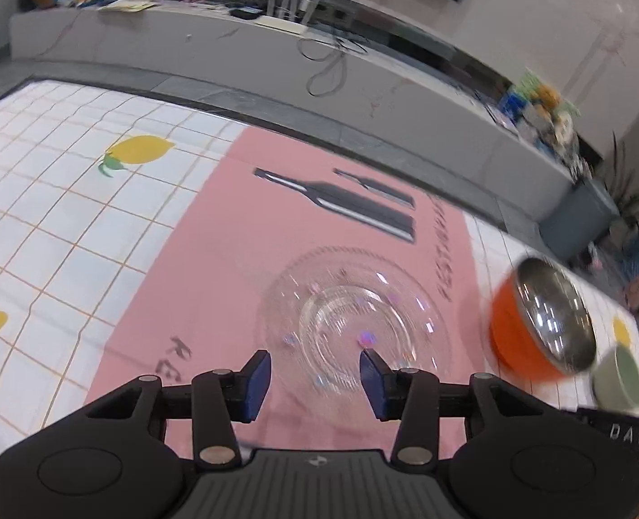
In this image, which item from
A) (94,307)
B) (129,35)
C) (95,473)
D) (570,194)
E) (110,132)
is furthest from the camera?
(570,194)

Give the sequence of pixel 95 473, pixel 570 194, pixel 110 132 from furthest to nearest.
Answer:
pixel 570 194 > pixel 110 132 > pixel 95 473

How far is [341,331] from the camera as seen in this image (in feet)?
0.824

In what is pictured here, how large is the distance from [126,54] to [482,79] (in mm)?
1688

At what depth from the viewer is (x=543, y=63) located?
112.6 centimetres

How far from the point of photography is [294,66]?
1.170 m

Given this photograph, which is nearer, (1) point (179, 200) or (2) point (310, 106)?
(1) point (179, 200)

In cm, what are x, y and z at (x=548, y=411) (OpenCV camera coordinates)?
(5.8, 3.7, 6.4)

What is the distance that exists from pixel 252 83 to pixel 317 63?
286mm

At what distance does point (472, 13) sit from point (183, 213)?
5.002 feet

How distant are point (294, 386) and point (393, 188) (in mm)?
269

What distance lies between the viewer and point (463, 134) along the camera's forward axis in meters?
1.279

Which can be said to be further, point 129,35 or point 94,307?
point 129,35

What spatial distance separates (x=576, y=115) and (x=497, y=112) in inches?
18.87

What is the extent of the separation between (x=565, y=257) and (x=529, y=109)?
737mm

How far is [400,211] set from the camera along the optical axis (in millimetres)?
367

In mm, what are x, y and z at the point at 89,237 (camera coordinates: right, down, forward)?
(-187, -20, 227)

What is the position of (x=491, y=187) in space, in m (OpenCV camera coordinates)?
(0.816, -0.349, 1.429)

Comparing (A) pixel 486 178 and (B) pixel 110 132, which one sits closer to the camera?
(B) pixel 110 132

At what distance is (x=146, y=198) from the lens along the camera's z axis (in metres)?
0.270

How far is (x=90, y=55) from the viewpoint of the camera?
1.133 m

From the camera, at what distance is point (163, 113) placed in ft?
1.157

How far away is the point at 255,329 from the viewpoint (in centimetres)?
23.0
